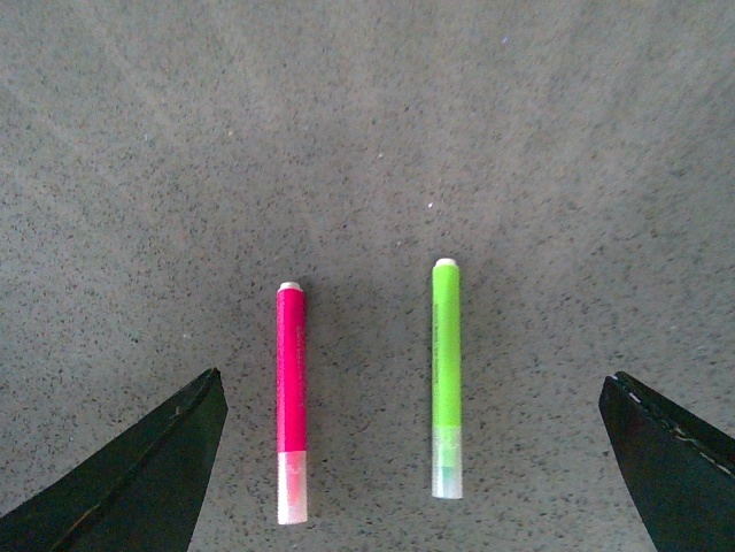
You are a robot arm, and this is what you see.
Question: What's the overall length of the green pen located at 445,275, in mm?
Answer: 130 millimeters

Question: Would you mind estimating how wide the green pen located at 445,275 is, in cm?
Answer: 1.6 centimeters

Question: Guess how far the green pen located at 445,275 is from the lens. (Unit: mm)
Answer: 270 millimeters

